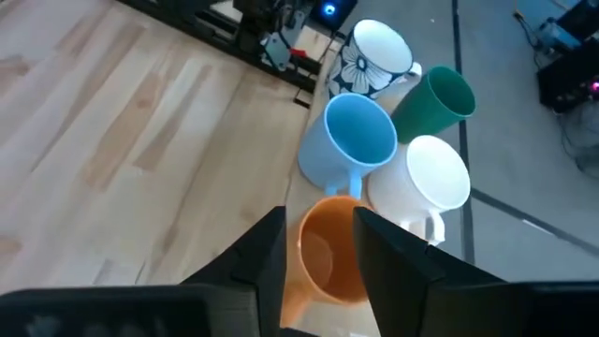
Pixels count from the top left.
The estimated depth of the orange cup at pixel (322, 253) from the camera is 0.31 m.
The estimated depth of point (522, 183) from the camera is 2.21 m.
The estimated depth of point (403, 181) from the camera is 0.32 m.
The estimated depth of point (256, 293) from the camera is 0.06 m.
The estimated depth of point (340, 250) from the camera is 0.30 m.
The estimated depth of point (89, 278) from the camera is 0.37 m.
